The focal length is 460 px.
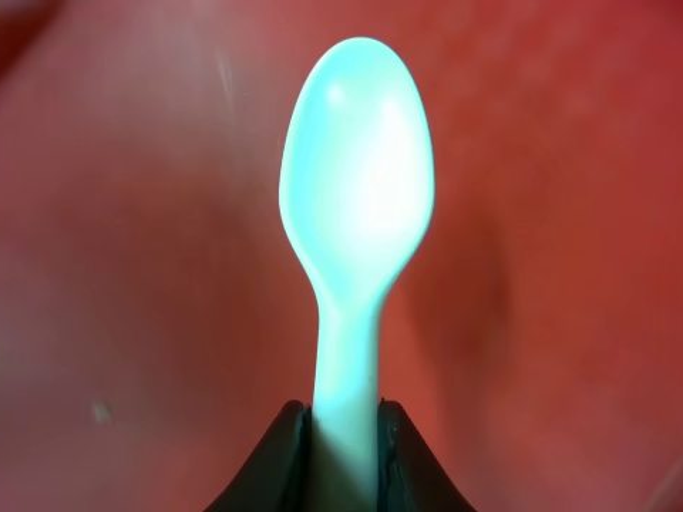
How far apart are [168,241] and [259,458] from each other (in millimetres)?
120

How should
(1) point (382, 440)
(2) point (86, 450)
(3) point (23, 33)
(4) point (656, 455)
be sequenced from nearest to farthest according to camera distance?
(1) point (382, 440), (4) point (656, 455), (2) point (86, 450), (3) point (23, 33)

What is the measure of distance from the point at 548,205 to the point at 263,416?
4.74 inches

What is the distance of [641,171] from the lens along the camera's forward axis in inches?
6.07

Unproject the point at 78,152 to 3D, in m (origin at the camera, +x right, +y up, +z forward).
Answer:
(-0.103, 0.040, 0.180)

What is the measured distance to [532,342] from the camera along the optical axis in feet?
0.49

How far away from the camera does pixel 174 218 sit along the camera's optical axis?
0.562 ft

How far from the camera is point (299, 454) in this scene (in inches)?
2.86

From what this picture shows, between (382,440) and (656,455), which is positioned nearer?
(382,440)

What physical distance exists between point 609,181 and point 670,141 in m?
0.03

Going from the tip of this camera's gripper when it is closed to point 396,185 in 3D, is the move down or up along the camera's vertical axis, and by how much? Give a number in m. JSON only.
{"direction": "up", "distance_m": 0.051}

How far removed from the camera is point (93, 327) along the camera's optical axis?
0.17 m

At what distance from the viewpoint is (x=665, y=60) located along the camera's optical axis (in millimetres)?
158

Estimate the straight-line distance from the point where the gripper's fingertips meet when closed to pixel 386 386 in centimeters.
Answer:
6.2

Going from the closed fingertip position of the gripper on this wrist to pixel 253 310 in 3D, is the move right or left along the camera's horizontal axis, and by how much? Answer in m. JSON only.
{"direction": "left", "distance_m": 0.031}

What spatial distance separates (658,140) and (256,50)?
147 millimetres

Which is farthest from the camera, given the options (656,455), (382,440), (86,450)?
(86,450)

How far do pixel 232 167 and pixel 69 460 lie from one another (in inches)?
4.73

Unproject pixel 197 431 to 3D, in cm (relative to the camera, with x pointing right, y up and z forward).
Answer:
(-5.0, -6.1, 15.9)

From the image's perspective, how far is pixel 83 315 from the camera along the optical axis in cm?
17.0

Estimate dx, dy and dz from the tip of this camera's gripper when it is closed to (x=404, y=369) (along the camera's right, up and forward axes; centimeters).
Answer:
(2.1, -0.3, 5.9)

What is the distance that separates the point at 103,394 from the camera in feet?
0.54

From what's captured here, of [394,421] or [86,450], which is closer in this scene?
[394,421]

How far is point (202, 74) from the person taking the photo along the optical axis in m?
0.18

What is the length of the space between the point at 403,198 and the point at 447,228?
0.06m

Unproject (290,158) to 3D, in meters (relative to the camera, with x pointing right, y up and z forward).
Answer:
(-0.012, 0.024, 0.113)

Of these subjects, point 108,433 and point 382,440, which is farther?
point 108,433
